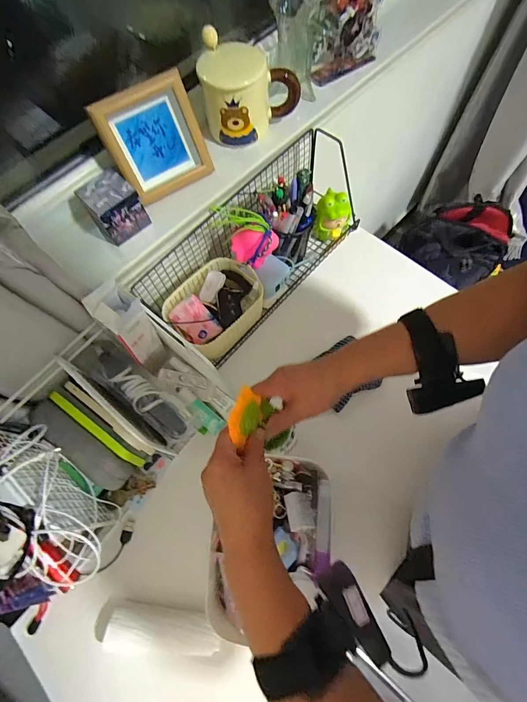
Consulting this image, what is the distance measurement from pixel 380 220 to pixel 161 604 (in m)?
1.616

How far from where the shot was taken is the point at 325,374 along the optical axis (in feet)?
1.245

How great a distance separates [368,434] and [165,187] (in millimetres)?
475

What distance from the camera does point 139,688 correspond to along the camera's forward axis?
46.7 centimetres

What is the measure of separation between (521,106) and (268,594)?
1225mm

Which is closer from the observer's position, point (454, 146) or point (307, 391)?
point (307, 391)

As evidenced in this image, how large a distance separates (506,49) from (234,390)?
1151 mm

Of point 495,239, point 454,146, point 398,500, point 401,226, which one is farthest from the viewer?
point 401,226

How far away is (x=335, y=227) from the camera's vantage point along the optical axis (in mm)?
629

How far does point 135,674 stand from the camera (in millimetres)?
471

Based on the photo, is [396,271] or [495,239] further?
[495,239]

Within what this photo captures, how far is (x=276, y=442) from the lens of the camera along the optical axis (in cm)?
40.4

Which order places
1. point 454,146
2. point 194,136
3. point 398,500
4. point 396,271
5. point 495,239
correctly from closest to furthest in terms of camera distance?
point 194,136
point 398,500
point 396,271
point 495,239
point 454,146

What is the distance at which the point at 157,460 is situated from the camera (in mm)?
525

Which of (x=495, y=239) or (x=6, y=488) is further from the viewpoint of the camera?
(x=495, y=239)

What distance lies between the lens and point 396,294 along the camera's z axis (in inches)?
25.39

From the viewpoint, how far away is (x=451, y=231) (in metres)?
1.090

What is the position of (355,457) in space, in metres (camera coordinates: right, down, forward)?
(0.145, 0.168, 0.554)

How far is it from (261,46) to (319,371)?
0.528 meters

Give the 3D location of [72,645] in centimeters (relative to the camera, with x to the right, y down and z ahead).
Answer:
(-25.3, 39.0, 46.7)

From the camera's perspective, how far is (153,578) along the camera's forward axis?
47.8cm

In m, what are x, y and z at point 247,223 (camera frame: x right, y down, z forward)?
(-0.023, -0.188, 0.518)

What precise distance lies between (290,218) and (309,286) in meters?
0.150
